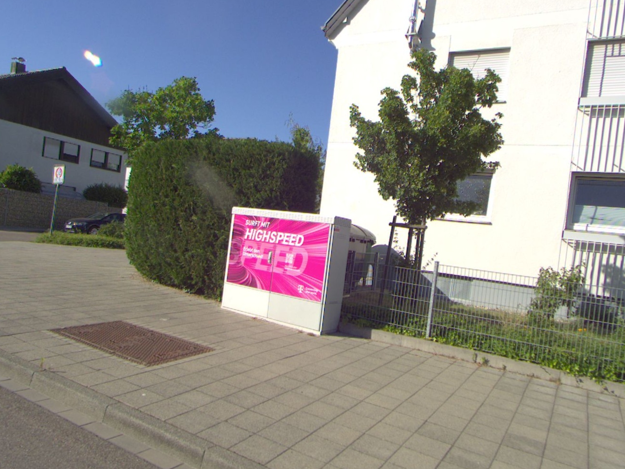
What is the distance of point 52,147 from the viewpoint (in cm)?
3093

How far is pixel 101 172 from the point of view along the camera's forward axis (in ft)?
112

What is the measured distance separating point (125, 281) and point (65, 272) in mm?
1511

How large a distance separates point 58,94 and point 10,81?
325cm

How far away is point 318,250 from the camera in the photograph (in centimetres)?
686

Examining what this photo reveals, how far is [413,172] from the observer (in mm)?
7847

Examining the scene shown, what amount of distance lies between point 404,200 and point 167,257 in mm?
4380

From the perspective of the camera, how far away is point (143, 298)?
7856 mm

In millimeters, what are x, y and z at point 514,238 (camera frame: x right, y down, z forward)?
(4655, 85, 10859)

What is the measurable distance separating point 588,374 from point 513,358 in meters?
0.85

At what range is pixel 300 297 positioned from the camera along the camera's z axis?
6.96m

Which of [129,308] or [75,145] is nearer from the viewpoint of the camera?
[129,308]

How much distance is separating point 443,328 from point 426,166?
261 cm

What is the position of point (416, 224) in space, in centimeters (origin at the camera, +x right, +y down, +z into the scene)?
(185, -17, 839)

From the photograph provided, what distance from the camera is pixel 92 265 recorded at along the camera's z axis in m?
11.6

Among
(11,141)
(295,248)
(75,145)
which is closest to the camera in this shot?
(295,248)

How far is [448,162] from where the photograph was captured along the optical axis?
8016mm

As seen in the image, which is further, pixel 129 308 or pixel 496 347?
pixel 129 308

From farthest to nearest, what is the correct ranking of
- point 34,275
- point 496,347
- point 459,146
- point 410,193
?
point 34,275, point 410,193, point 459,146, point 496,347

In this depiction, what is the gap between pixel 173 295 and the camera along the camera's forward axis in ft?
27.6

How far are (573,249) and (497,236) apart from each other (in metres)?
1.59

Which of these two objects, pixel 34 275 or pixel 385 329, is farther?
pixel 34 275

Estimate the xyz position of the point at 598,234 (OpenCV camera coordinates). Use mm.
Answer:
(6010, 6, 9864)
